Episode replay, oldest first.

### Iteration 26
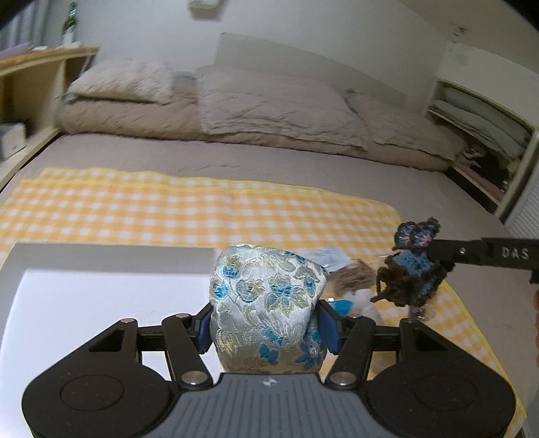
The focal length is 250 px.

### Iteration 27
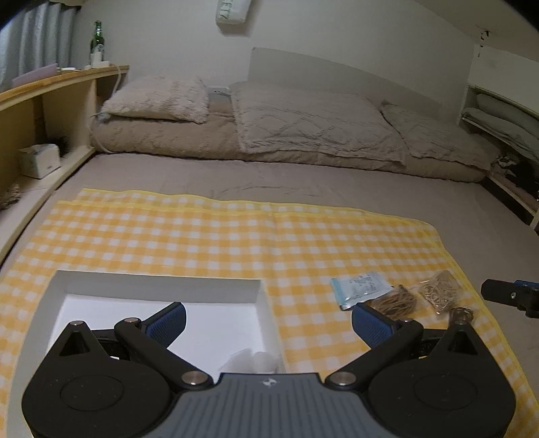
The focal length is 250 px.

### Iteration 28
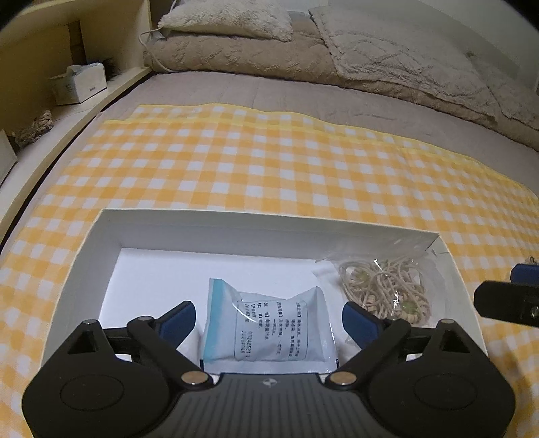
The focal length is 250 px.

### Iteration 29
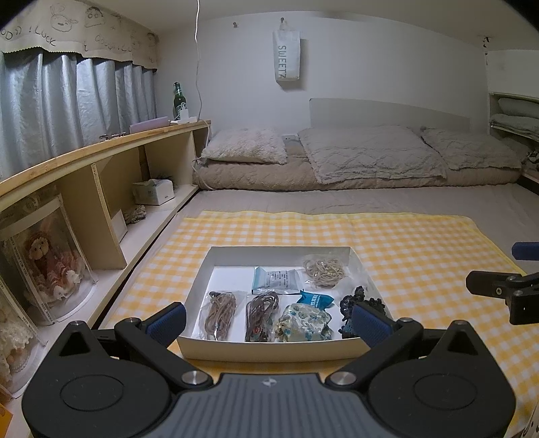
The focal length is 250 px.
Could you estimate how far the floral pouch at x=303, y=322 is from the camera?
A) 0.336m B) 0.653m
A
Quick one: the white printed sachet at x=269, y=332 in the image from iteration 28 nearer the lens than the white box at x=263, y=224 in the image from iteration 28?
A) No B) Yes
B
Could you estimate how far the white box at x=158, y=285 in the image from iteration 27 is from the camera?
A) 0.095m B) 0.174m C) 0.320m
C
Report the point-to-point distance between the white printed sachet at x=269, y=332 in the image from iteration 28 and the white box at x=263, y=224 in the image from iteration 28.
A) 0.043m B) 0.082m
B
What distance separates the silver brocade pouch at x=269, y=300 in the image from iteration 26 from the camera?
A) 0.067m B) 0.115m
B
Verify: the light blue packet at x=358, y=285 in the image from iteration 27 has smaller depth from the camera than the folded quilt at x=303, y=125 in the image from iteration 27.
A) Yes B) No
A
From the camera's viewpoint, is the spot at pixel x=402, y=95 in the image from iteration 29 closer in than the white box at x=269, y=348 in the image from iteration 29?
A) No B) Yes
A
